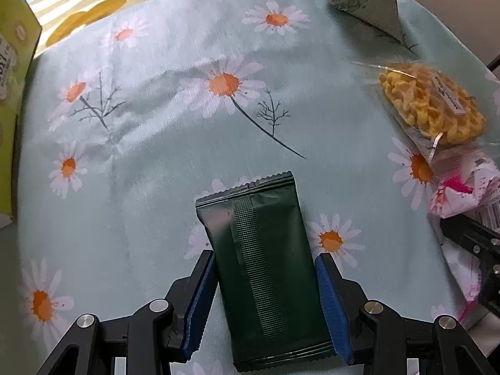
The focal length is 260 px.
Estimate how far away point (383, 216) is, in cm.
14.9
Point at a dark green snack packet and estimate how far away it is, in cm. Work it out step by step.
Location: (254, 226)
Endpoints: (220, 284), (312, 263)
Apparent size = √((312 - 220)² + (284 - 263)²) = 94 px
True size ≈ 4.3 cm
Depth = focal length × true size / apparent size = 260 × 4.3 / 94 = 11.9 cm
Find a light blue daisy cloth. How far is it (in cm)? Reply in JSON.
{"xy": [236, 82], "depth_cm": 17.2}
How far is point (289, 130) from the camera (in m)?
0.16
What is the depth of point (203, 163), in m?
0.15
